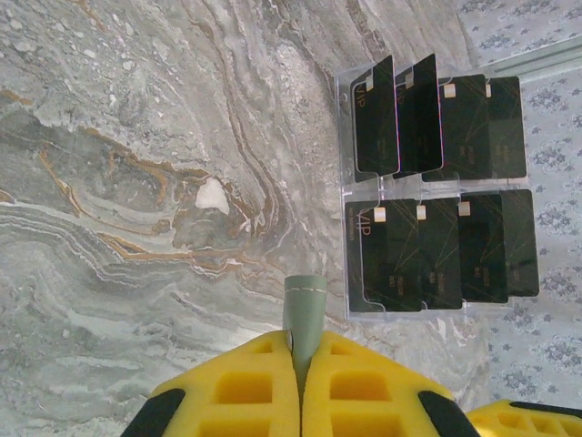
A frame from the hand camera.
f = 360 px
<question>Of the two, the spot at pixel 282,215 and the spot at pixel 177,222, which one is farther back?</question>
<answer>the spot at pixel 282,215</answer>
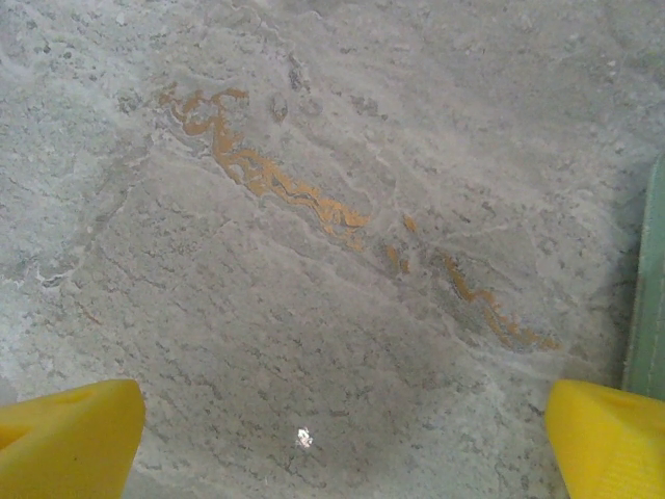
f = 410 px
<question>Of the two, the spot at pixel 410,86 and the spot at pixel 590,462, which one is farther back?</question>
<answer>the spot at pixel 410,86</answer>
